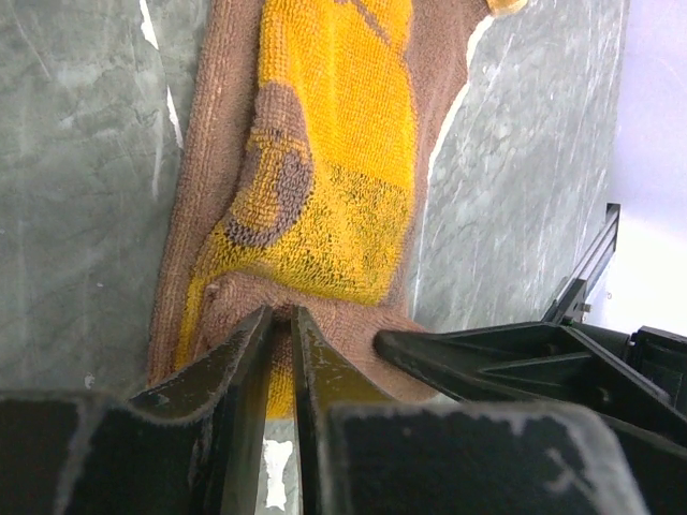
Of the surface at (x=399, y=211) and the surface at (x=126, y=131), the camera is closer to the surface at (x=126, y=131).
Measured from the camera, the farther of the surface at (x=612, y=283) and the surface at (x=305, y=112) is the surface at (x=612, y=283).
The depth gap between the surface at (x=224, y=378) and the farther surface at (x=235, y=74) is 5 cm.
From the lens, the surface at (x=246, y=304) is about 14 cm away.
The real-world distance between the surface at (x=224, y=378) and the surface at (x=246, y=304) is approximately 5 cm.
